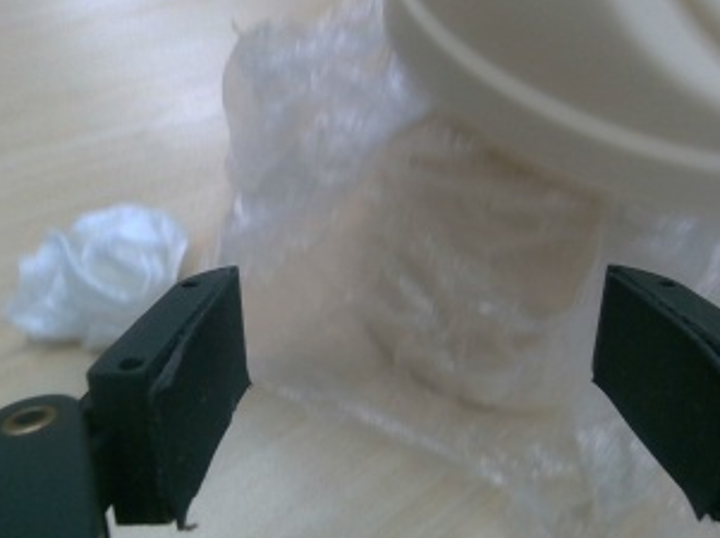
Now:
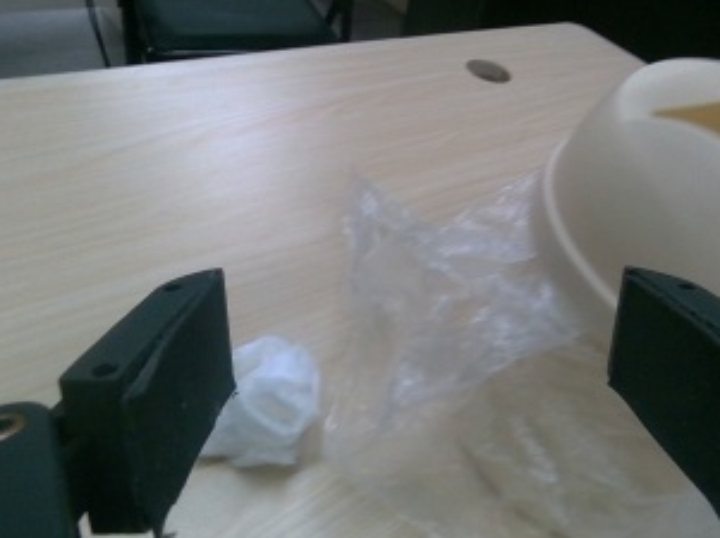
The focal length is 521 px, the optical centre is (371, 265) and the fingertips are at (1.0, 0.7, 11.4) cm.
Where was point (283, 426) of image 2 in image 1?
[123, 290]
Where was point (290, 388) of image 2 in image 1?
[136, 249]
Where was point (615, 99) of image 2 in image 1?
out of view
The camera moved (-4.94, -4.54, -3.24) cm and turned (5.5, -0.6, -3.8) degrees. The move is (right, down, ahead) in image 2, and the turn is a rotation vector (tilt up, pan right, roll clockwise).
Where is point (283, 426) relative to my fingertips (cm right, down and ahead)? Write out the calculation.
Same point in image 1: (123, 290)
Lens distortion: small
With the camera's turn undone = (123, 290) rotated by (-5.5, 0.6, 3.8) degrees = (125, 324)
Parallax in x = 125 - 283 = -158 px
Pixels from centre = 125 - 371 = -246 px
Depth = (focal length · move right - pixels from centre · move ahead) / parallax = (521 · (-4.94) - (-246) · (-3.24)) / (-158) = (-2573.74 - 797.04) / (-158) = -3370.78 / (-158) = 21.3 cm
Right of the camera = (x - centre x) · depth / focal length = (283 - 371) · 21.3 / 521 = -3.6 cm
Down from the camera = (y - centre y) · depth / focal length = (426 - 265) · 21.3 / 521 = 6.6 cm
Offset = (right, down, depth) - fingertips = (-3.6, 6.6, 21.3) - (1.0, 0.7, 11.4) = (-4.6, 5.9, 9.9) cm
Between the fingers? no
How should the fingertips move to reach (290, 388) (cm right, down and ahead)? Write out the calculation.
Same point in image 1: (136, 249)
Lens distortion: small
With the camera's turn undone = (136, 249) rotated by (-5.5, 0.6, 3.8) degrees = (142, 284)
Parallax in x = 142 - 290 = -148 px
Pixels from centre = 142 - 371 = -229 px
Depth = (focal length · move right - pixels from centre · move ahead) / parallax = (521 · (-4.94) - (-229) · (-3.24)) / (-148) = (-2573.74 - 741.96) / (-148) = -3315.7 / (-148) = 22.4 cm
Right of the camera = (x - centre x) · depth / focal length = (290 - 371) · 22.4 / 521 = -3.5 cm
Down from the camera = (y - centre y) · depth / focal length = (388 - 265) · 22.4 / 521 = 5.3 cm
Offset = (right, down, depth) - fingertips = (-3.5, 5.3, 22.4) - (1.0, 0.7, 11.4) = (-4.5, 4.6, 11.0) cm
Between the fingers? no
